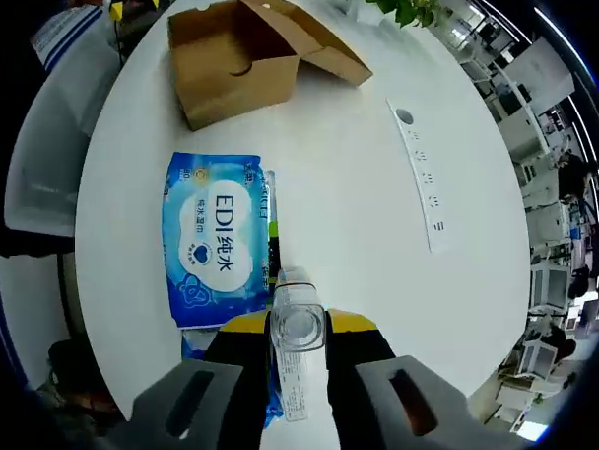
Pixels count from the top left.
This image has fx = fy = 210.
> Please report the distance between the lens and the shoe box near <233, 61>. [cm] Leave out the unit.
27
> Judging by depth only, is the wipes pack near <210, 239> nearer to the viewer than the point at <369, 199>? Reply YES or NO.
YES
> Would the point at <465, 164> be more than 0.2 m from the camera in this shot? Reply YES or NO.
YES
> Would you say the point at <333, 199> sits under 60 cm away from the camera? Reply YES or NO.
YES
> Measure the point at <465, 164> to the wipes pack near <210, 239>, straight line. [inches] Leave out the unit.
20
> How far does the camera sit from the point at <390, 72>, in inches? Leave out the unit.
14
